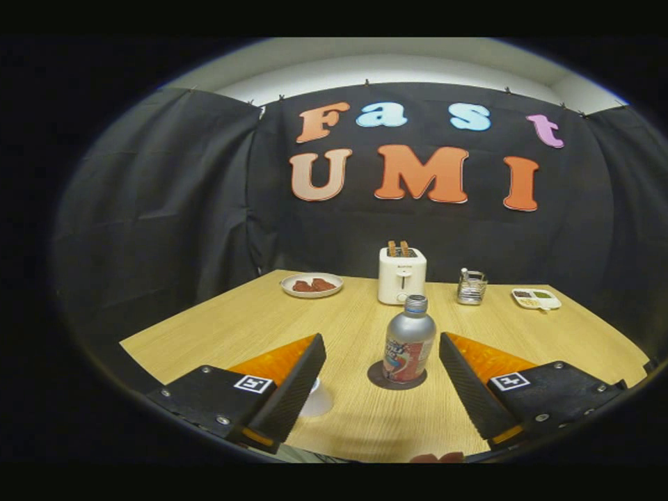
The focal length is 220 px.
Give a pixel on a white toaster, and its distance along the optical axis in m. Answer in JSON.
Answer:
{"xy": [401, 275], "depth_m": 0.603}

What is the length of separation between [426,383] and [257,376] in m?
0.365

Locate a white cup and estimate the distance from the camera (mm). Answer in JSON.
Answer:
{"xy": [317, 400], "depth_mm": 237}

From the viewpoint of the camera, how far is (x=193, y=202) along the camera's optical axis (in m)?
0.866

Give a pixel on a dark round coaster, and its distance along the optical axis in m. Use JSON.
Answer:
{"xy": [399, 384], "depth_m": 0.319}

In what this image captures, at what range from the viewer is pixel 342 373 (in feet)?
1.203

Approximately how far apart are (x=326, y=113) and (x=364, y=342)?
3.542 feet

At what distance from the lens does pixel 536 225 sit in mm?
614

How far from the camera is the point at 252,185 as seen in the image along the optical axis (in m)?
1.067

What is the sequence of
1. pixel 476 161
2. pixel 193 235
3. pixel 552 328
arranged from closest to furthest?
pixel 552 328, pixel 476 161, pixel 193 235

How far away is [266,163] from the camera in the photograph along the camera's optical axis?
40.40 inches

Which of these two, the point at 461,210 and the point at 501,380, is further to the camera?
the point at 461,210

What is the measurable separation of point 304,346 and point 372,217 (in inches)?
32.14

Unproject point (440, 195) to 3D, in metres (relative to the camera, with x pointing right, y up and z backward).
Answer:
(0.404, 0.251, -0.771)

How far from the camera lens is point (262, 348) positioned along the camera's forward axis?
1.409 feet

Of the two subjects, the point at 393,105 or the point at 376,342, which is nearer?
the point at 376,342

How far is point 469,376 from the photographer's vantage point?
0.254 ft

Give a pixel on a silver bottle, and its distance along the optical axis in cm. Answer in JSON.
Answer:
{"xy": [408, 342], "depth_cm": 27.8}

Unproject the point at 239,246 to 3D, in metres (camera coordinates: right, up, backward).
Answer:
(-0.488, 0.024, -1.070)

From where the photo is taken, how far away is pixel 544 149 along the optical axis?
1.697 ft

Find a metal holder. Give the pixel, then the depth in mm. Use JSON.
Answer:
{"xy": [471, 288], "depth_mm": 577}

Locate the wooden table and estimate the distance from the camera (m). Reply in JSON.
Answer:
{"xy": [355, 417], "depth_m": 0.238}

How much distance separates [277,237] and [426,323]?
945 mm
